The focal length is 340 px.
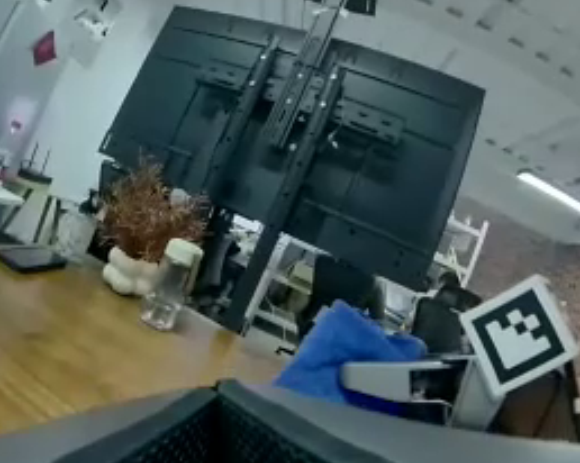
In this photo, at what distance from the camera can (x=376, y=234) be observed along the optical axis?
3.239 ft

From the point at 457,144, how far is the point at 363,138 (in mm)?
296

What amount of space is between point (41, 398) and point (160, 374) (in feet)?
0.612

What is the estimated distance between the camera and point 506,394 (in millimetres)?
218

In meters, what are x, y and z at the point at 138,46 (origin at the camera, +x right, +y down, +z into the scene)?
(-1.249, -1.623, 2.489)

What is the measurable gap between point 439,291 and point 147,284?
2329 millimetres

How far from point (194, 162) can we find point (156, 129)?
0.211 meters

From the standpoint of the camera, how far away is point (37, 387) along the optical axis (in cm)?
26.3

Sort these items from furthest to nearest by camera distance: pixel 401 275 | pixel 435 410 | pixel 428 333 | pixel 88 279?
pixel 428 333, pixel 401 275, pixel 88 279, pixel 435 410

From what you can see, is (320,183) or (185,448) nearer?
(185,448)

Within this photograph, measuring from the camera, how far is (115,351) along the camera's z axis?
1.367 ft

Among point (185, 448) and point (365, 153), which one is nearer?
point (185, 448)

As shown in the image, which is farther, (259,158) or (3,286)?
(259,158)

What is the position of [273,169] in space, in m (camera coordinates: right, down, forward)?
(-0.048, -0.186, 1.015)

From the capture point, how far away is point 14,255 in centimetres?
48.8

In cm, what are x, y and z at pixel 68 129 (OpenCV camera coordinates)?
(-162.6, -77.9, 211.4)

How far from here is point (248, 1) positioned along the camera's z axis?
105.15 inches

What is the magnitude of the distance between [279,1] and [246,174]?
93.47 inches

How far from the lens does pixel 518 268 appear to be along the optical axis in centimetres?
415.9

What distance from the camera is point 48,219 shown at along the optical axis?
1921 mm

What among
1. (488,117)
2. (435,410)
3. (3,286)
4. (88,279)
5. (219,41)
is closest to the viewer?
(435,410)

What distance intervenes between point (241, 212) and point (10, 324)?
73.3 cm

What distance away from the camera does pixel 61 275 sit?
0.558 metres
